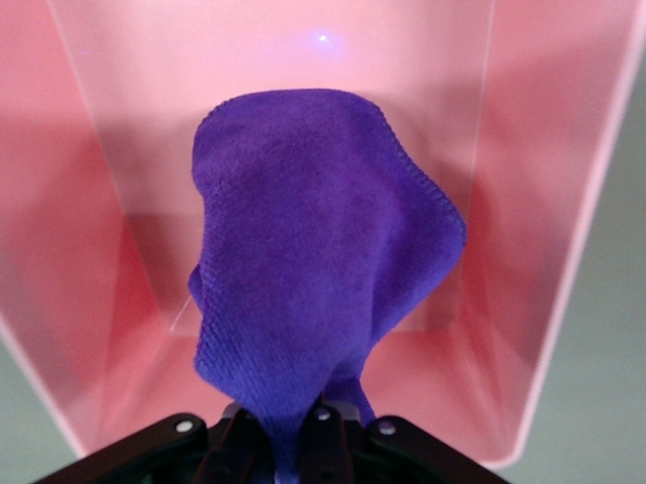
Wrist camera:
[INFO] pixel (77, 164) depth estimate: 21.4 cm
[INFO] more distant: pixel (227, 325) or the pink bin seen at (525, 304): The pink bin seen at (525, 304)
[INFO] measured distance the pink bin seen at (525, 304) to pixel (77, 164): 24.5 cm
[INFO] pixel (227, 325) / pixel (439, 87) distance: 17.2 cm
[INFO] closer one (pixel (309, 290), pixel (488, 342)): Pixel (309, 290)
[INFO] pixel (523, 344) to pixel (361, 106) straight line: 13.9 cm
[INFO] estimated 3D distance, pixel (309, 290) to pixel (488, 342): 15.5 cm
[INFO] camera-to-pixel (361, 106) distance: 18.6 cm
